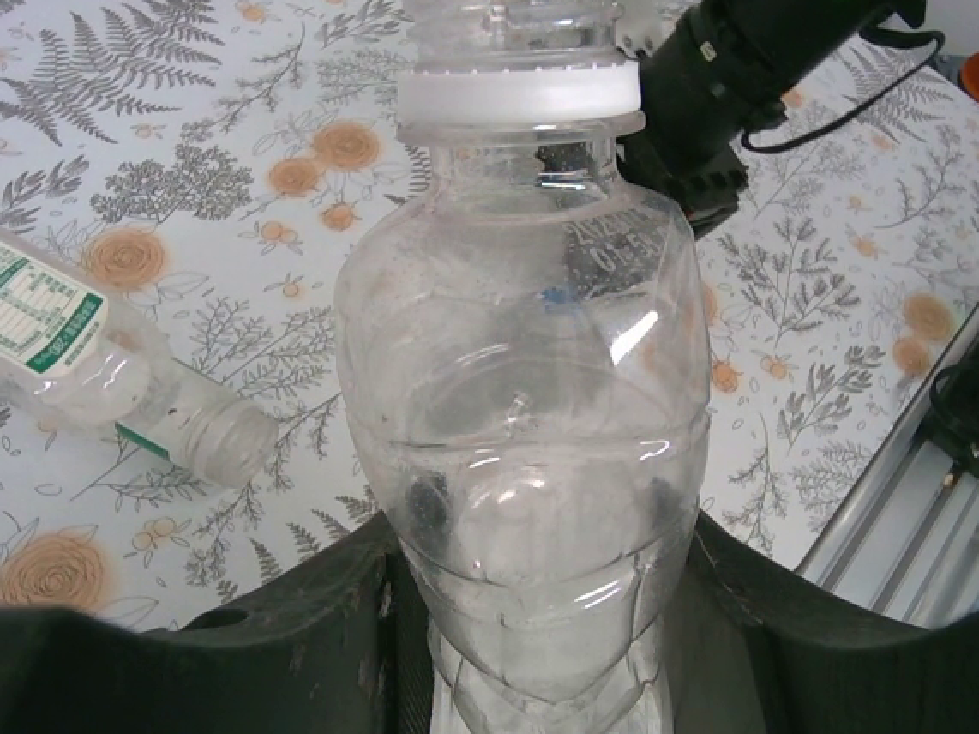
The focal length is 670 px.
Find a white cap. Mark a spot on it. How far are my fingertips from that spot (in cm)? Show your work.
Where the fingertips would meet: at (547, 492), depth ≈ 14.9 cm
White cap: at (570, 93), depth ≈ 7.6 cm
Forward = object depth - fingertip depth = 7.6 - 14.9 = -7.3 cm
Right of the fingertips ≈ 0.2 cm
Down from the fingertips ≈ -5.5 cm
Straight-line distance = √(forward² + right² + down²) = √((-7.3)² + 0.2² + (-5.5)²) = 9.1 cm
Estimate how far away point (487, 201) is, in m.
0.082
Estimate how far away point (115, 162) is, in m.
0.385
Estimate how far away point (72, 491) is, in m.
0.309
